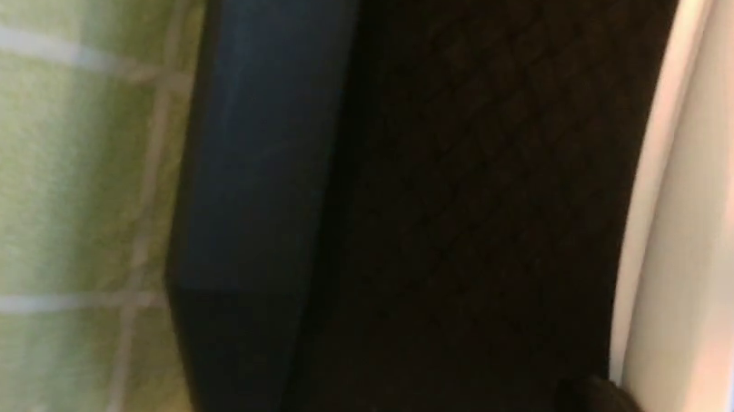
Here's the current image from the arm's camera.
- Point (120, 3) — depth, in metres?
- 0.131 metres.
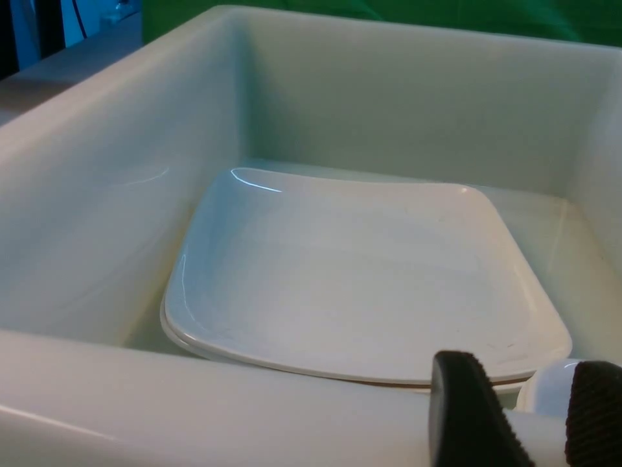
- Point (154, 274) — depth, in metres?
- 0.387 metres.
